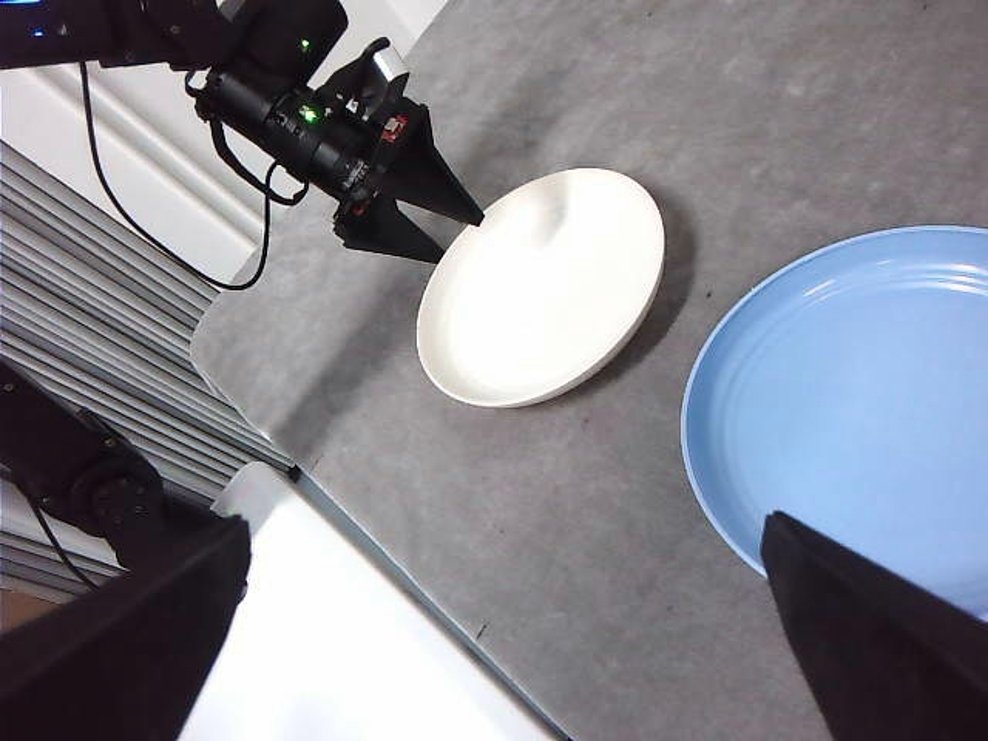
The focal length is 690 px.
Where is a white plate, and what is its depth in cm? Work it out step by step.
Pixel: (544, 289)
Endpoints: (442, 389), (642, 190)
Span in the image = √((642 − 442)² + (389 − 190)²) = 282 px
Physical span ≈ 19.4 cm
Distance = focal length × physical span / span in the image = 690 × 19.4 / 282 = 47.5 cm
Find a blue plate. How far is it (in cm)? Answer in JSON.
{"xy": [835, 408], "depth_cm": 35.3}
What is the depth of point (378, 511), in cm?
50.1
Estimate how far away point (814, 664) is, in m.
0.11
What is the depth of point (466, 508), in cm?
45.9
